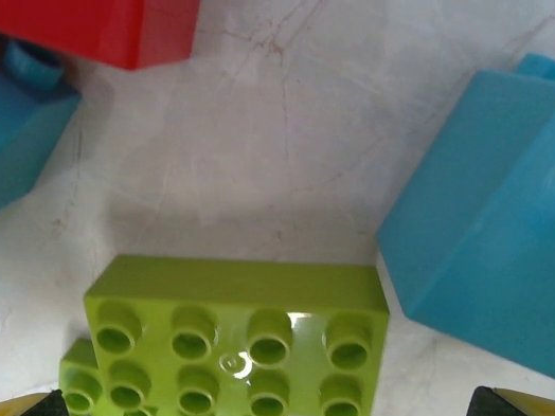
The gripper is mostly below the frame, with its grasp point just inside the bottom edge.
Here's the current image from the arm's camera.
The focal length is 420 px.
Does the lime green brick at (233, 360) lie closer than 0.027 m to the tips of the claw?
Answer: yes
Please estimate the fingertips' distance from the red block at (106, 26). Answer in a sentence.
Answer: Right now, the red block at (106, 26) is 0.079 m from the gripper tips.
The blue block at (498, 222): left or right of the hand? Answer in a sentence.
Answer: Measured against the claw, the blue block at (498, 222) lies right.
